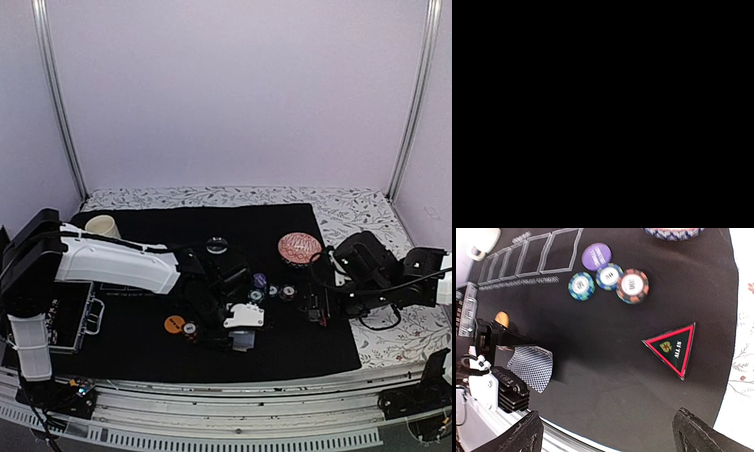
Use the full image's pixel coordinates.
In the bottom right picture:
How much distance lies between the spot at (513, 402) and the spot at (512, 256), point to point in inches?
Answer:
13.9 inches
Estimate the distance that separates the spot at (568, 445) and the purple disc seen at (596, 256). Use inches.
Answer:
12.1 inches
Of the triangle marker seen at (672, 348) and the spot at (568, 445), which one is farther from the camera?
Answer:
the spot at (568, 445)
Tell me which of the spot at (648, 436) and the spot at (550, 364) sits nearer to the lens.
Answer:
the spot at (648, 436)
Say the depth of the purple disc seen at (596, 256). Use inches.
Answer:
8.6 inches
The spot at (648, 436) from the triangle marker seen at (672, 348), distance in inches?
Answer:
4.8 inches
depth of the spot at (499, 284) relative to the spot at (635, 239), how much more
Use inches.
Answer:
4.6 inches
